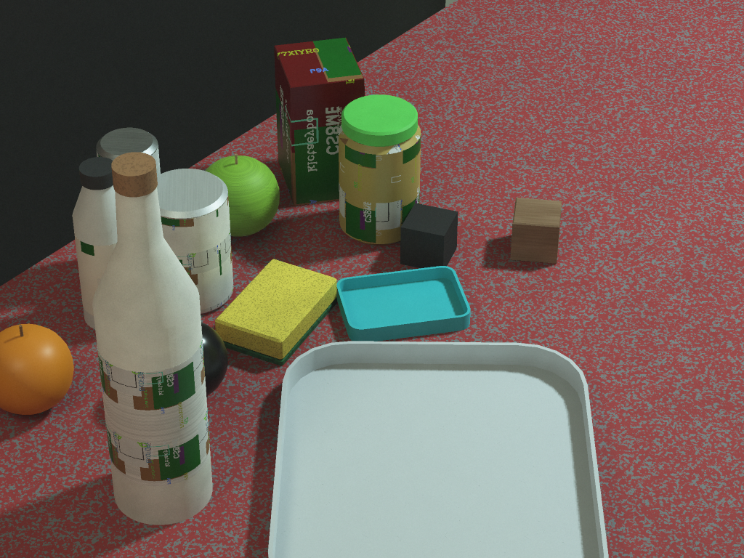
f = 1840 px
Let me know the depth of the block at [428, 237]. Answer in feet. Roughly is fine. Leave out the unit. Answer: 5
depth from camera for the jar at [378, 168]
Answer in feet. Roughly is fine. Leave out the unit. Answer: 5
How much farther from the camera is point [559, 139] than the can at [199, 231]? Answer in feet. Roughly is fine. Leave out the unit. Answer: 1
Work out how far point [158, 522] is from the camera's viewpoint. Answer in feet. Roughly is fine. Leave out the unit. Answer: 5
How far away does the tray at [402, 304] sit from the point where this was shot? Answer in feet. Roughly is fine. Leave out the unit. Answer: 5
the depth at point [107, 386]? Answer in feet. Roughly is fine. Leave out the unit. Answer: 4
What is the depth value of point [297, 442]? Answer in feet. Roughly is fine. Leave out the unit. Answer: 5
